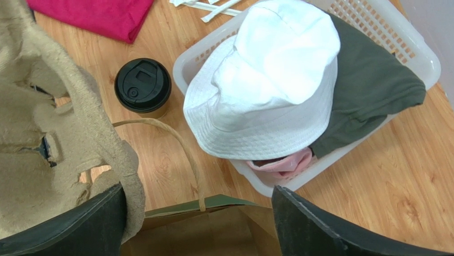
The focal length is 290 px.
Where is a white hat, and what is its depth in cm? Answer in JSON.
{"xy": [257, 104], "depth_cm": 32.2}
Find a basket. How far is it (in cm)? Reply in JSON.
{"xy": [373, 16], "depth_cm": 47.3}
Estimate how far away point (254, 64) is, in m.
0.345
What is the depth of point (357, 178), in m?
0.512
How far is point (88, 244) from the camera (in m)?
0.098
